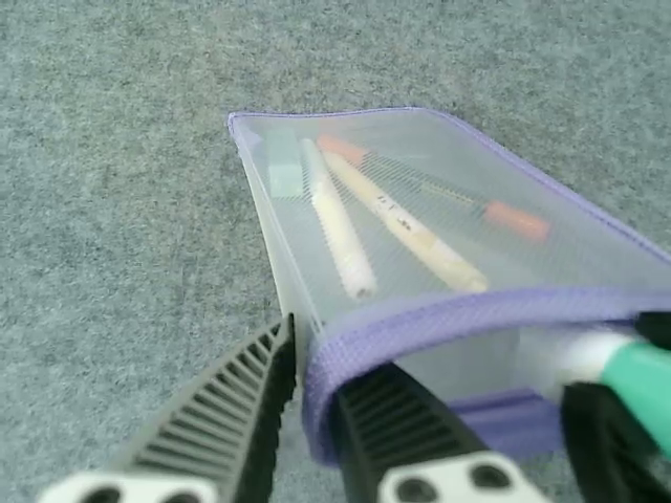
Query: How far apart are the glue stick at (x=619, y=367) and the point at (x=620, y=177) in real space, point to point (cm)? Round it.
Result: 23 centimeters
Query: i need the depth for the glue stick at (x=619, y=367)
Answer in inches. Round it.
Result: 4 inches
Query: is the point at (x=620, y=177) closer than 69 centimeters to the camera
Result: yes
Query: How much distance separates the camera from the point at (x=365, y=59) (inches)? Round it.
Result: 12 inches
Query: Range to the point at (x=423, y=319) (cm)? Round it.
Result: 11 centimeters
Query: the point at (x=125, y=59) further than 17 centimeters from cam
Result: yes
